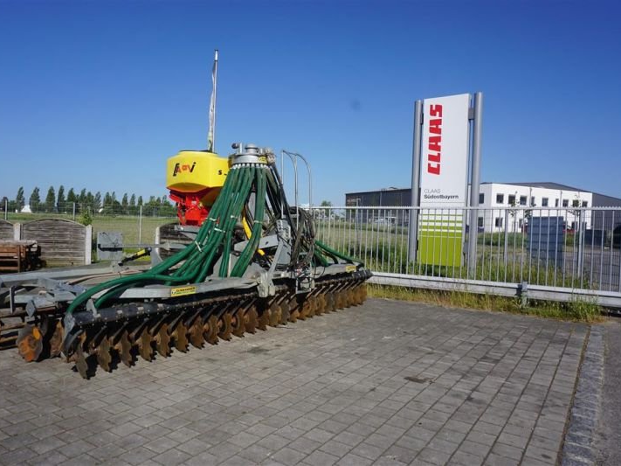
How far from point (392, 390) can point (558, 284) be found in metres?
5.37

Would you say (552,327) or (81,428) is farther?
(552,327)

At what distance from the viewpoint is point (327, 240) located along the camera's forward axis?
11.0m

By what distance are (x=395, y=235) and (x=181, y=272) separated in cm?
559

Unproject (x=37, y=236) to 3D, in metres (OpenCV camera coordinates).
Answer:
(-7.26, 0.09, 13.20)

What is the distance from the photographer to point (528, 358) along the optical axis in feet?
19.7

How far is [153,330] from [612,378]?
489cm

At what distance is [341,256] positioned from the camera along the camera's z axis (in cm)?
874

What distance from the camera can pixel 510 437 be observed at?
3826 mm

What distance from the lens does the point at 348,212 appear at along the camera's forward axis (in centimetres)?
1070

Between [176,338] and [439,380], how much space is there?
2880 millimetres

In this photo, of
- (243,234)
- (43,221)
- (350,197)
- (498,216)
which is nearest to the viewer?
(243,234)

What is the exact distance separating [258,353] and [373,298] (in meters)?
4.54

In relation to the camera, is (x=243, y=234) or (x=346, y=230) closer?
(x=243, y=234)

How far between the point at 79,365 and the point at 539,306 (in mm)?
7345

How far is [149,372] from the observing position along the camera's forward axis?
16.5 feet

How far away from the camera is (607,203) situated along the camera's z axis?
45.8 metres

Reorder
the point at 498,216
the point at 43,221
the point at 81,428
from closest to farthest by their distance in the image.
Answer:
the point at 81,428 → the point at 498,216 → the point at 43,221

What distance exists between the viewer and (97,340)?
4.83 meters

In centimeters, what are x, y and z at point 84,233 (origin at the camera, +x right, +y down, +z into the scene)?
(-607, 0, 1333)

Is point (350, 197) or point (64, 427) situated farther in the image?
point (350, 197)

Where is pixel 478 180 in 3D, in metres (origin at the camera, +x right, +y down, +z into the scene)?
(3.37, -1.06, 10.21)

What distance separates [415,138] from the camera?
1084 cm
